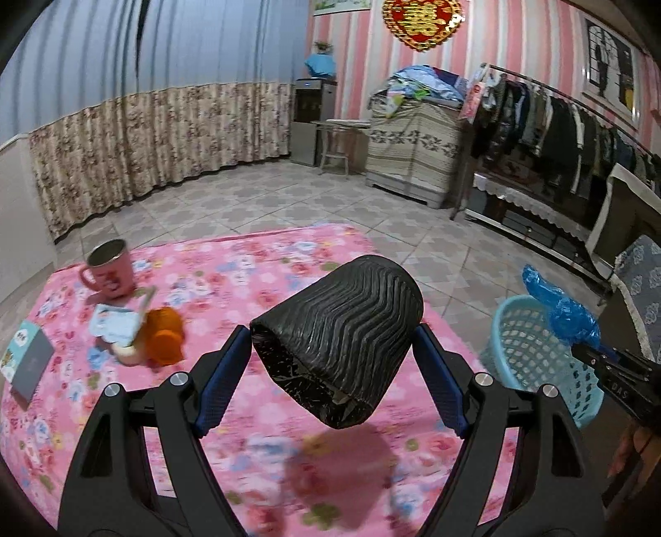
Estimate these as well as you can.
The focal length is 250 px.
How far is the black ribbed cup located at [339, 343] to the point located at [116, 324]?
12.1 inches
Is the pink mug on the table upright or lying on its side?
The pink mug is upright.
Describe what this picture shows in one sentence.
A gripper holds a black ribbed object above a table with a pink floral cloth, in a tiled room with curtains, a rack of clothes and a blue basket.
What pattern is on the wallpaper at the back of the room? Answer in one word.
Stripes
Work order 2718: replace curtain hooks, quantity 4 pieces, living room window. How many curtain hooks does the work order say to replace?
The work order says to replace 4 pieces.
